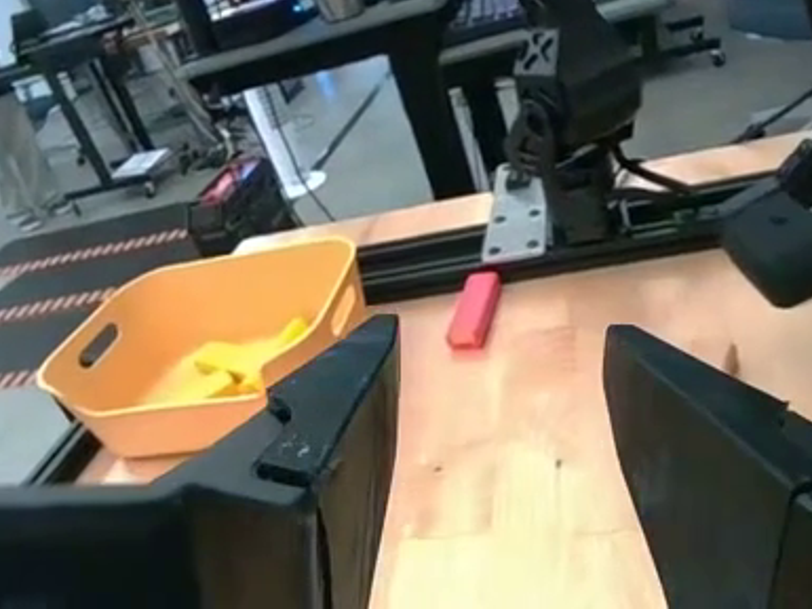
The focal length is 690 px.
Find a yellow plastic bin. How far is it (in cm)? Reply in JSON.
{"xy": [271, 302], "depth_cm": 53.5}
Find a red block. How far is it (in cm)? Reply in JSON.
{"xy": [477, 304], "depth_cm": 50.0}
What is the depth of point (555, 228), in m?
0.54
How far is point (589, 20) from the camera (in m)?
0.45
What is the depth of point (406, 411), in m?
0.44
